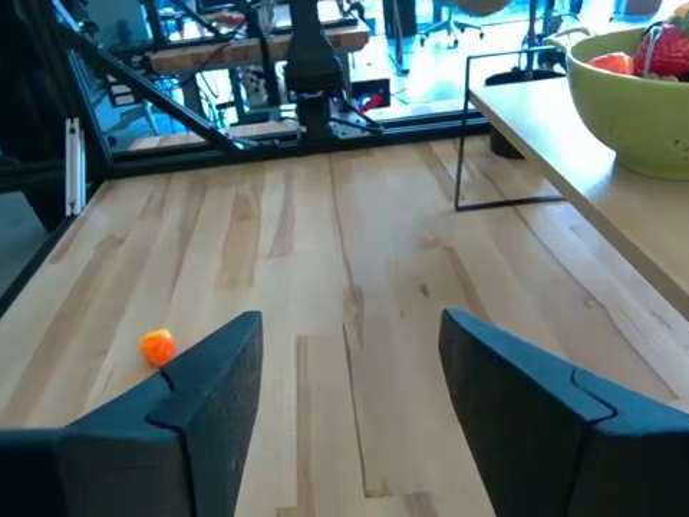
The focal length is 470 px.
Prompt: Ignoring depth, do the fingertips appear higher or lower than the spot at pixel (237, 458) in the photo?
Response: In the photo, the fingertips appear higher than the spot at pixel (237, 458).

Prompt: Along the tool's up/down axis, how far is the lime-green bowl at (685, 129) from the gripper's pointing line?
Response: Should be 0.033 m up.

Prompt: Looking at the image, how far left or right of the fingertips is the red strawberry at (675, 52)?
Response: My estimate is 0.199 m right.

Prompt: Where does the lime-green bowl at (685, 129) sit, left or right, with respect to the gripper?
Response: Right, no doubt.

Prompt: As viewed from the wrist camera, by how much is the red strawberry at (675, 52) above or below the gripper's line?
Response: Looks like 0.074 m up.

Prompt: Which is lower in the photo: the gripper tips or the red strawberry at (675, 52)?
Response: The gripper tips are lower in the photo.

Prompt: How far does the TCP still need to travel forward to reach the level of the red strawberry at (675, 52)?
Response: 0.203 m or so.

